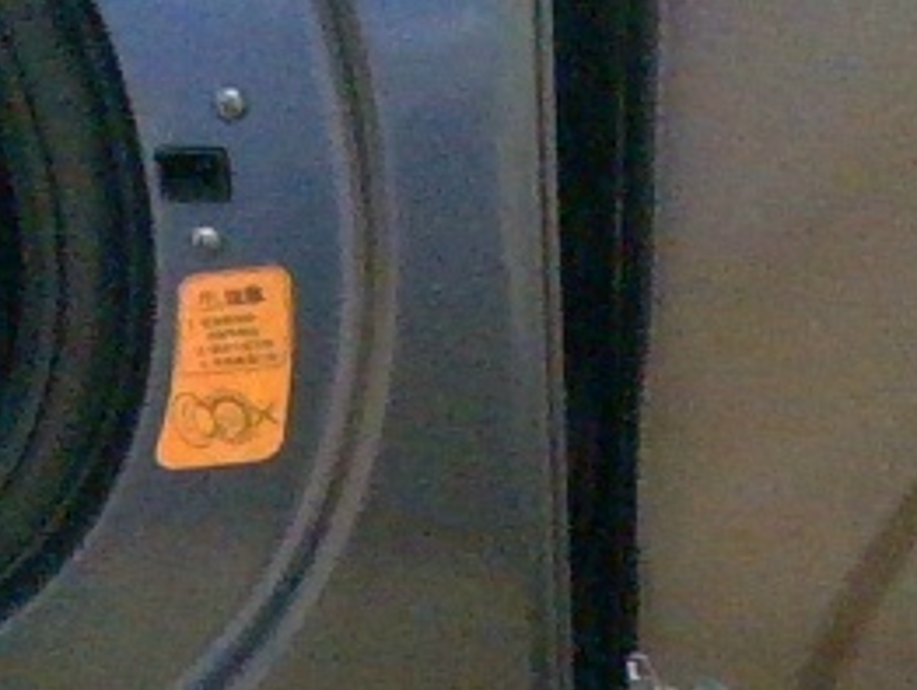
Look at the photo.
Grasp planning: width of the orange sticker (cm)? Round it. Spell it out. Three centimetres
